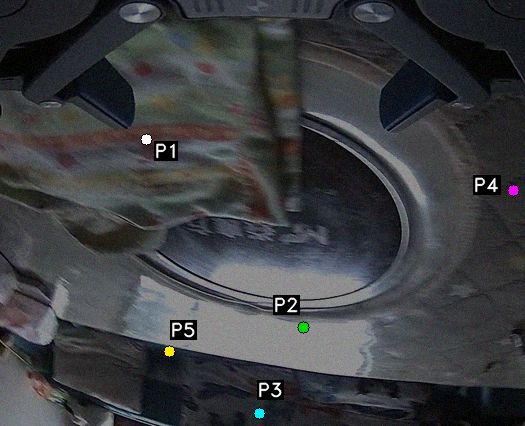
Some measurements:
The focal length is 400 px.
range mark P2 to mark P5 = 63.2 inches.
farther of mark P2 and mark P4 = Mark P2.
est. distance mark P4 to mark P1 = 8.7 inches.
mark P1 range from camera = 8.8 inches.
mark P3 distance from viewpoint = 67.4 inches.
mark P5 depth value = 72.9 inches.
